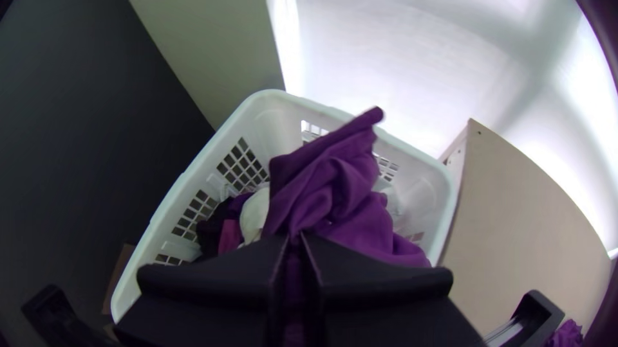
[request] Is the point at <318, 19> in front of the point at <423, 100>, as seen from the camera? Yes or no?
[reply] yes
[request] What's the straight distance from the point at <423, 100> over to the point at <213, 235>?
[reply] 51.8 cm
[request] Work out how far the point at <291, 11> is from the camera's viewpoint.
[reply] 35.7 cm
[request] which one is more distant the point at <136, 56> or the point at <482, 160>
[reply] the point at <136, 56>
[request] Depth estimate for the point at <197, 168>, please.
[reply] 35.3 cm
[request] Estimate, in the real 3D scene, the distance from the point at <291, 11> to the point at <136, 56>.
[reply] 61.9 cm
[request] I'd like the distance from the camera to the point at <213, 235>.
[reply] 38.4 cm
